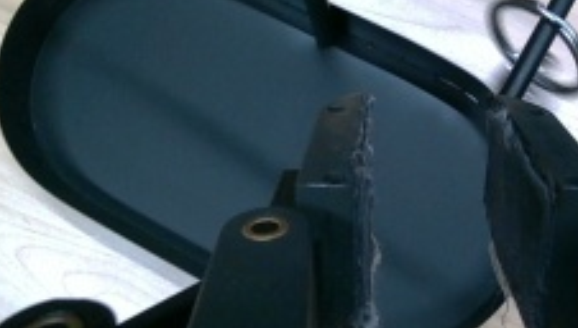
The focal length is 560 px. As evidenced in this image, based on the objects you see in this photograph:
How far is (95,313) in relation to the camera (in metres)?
0.068

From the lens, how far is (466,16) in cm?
31.1

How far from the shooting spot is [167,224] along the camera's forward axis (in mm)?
318

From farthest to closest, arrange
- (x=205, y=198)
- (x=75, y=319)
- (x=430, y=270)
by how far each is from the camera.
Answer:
(x=205, y=198)
(x=430, y=270)
(x=75, y=319)

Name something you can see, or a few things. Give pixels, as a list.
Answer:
- small metal ring [538, 44]

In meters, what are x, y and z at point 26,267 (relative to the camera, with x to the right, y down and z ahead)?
(-0.138, 0.055, 0.329)

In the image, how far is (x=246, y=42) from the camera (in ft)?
1.075

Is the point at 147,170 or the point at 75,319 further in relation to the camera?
the point at 147,170

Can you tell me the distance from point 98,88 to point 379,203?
0.174 m

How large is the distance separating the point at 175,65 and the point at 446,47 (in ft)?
0.517

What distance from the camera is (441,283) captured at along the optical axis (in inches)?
11.32

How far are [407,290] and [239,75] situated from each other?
0.152 meters

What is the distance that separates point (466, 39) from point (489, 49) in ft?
0.048

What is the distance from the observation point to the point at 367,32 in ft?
0.996

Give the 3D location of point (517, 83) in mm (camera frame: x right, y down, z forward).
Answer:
(42, -15, 95)

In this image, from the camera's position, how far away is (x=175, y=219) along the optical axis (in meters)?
0.318

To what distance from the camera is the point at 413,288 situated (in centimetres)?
29.0

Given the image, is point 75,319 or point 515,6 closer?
point 75,319
